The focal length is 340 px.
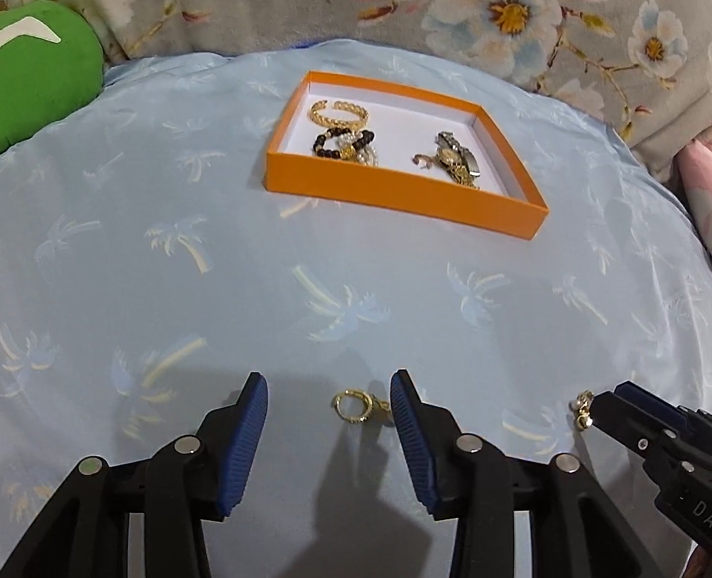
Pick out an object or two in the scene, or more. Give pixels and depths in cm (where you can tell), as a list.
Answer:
- gold bangle [337, 111]
- orange tray [399, 190]: 21.8 cm
- watch [455, 159]: 27.9 cm
- small gold hoop earring [351, 406]
- bead bracelet [344, 143]

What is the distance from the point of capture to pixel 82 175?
0.203m

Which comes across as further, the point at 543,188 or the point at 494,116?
the point at 494,116

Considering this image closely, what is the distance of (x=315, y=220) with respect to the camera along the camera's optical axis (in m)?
0.208

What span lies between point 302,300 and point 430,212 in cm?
11.6

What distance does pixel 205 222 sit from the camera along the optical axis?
0.190m

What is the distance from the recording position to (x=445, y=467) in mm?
73

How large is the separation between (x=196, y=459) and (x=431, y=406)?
0.067m

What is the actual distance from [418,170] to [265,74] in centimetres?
24.0

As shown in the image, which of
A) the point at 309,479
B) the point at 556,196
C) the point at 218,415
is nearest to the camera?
the point at 218,415

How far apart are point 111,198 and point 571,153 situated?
0.517 m

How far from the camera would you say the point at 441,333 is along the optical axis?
0.551ft

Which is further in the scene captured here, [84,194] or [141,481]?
[84,194]

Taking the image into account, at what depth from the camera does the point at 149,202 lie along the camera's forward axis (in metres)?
0.194

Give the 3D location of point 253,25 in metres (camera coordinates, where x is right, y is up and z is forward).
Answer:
(-0.135, 0.374, 0.361)

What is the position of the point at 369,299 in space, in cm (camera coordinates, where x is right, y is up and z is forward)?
(0.7, -0.5, 17.3)

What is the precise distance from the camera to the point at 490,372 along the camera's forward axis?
157 mm

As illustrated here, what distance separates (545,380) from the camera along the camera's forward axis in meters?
0.159
